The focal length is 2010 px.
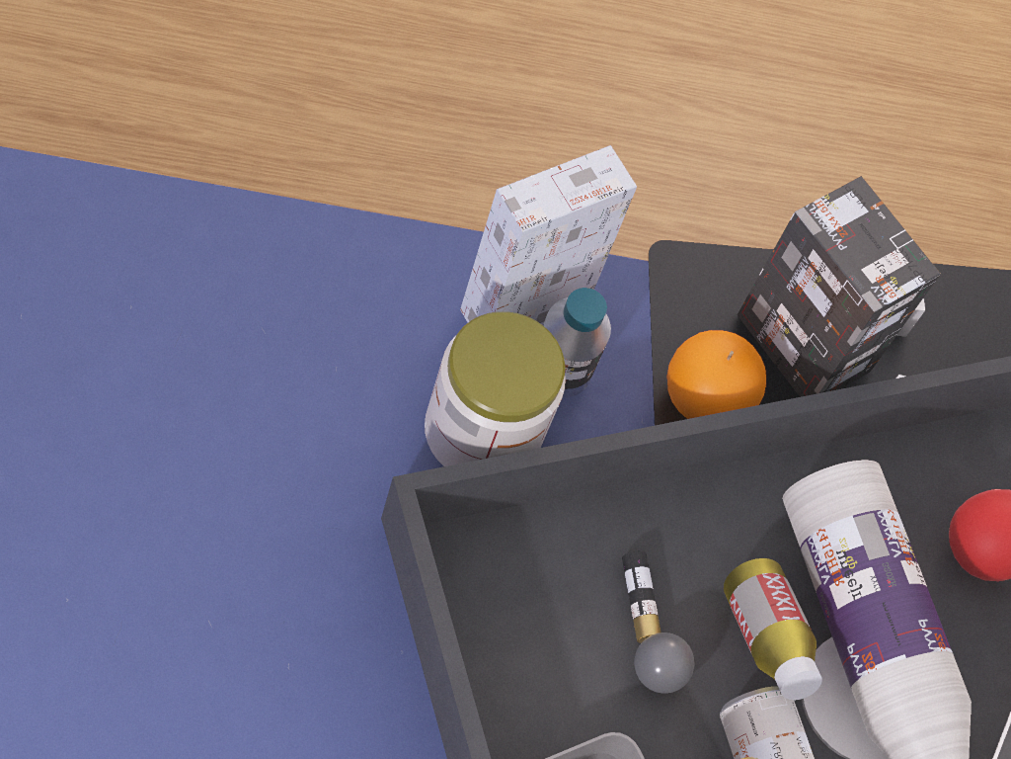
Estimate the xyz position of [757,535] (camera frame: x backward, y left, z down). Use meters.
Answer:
(-1.512, -0.190, 0.117)

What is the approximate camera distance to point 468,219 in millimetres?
2349

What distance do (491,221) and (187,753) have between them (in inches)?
16.81

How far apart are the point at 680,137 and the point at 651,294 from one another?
2.925ft

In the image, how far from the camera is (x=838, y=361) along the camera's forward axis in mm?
1502

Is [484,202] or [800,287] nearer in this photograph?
[800,287]

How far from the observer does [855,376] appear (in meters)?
1.575

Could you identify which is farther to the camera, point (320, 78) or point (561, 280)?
point (320, 78)

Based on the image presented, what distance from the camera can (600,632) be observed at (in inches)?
57.30

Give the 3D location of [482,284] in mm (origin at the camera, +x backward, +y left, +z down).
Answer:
(-1498, 17, -71)

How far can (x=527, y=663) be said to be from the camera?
1.435 meters

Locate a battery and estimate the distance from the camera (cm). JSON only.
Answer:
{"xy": [641, 595], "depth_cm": 145.4}

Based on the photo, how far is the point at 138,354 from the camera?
1.498 metres

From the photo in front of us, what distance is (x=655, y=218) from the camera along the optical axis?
239.2 cm

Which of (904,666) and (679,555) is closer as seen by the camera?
(904,666)

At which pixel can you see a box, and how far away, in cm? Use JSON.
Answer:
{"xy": [836, 290], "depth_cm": 146.0}

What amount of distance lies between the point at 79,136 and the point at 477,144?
0.465 m

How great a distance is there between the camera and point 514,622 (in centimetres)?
144.8

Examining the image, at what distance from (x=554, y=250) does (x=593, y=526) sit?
0.209 m
